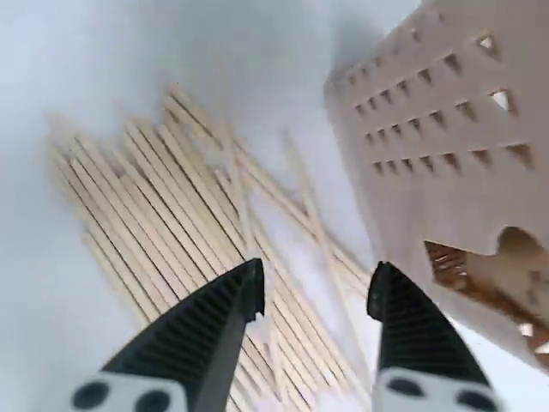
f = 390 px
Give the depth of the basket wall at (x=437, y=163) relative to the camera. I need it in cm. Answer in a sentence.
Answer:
Looking through the camera, the basket wall at (x=437, y=163) is about 14 cm away.
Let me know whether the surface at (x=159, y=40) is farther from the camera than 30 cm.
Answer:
No
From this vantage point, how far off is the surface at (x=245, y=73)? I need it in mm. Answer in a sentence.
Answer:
Looking through the camera, the surface at (x=245, y=73) is about 216 mm away.
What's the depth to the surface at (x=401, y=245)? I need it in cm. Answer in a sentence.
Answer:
The distance between the lens and the surface at (x=401, y=245) is 20 cm.
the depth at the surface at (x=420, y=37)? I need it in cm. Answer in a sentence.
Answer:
Measured from the camera, the surface at (x=420, y=37) is 13 cm away.
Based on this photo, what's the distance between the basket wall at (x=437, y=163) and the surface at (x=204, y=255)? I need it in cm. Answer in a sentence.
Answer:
The Euclidean distance from the basket wall at (x=437, y=163) to the surface at (x=204, y=255) measures 13 cm.
